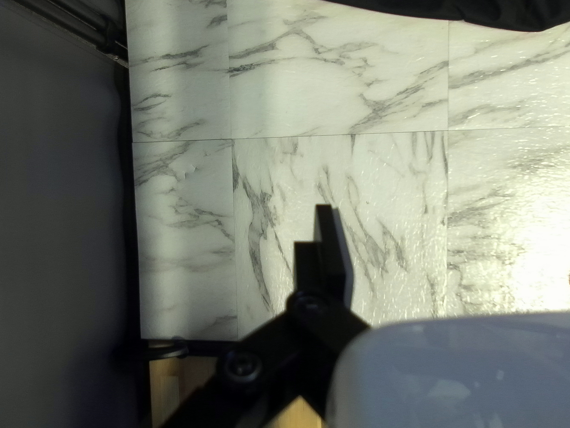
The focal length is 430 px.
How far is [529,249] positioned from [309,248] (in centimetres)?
57.2

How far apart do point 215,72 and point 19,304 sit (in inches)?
15.76

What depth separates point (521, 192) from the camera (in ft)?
1.94

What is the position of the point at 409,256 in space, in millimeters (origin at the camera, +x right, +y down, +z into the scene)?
(179, 62, 617)

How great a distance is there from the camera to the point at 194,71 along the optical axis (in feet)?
2.10

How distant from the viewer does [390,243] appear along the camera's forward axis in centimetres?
61.9

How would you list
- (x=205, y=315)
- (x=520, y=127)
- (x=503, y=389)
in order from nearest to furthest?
(x=503, y=389)
(x=520, y=127)
(x=205, y=315)

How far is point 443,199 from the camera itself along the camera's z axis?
0.61 meters

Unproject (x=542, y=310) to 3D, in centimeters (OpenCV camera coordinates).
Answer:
(35.8, 13.4, 59.8)

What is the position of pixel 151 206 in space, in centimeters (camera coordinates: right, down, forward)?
(-20.7, -1.1, 66.0)

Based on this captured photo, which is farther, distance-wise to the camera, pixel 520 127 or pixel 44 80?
pixel 520 127

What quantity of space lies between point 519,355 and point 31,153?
537 millimetres

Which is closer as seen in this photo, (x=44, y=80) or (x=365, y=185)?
(x=44, y=80)

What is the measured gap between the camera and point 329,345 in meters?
0.09

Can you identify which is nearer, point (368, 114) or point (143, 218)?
point (368, 114)

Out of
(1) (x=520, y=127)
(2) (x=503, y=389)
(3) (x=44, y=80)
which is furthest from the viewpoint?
(1) (x=520, y=127)

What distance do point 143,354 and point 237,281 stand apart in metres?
0.18

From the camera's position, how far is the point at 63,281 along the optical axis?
0.54 m

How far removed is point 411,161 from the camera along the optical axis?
608mm

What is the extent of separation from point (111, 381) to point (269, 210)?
35.8 cm

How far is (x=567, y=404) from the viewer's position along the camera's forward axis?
0.204 feet

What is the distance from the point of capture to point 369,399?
6.5 centimetres

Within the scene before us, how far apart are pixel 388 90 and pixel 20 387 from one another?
58.6cm
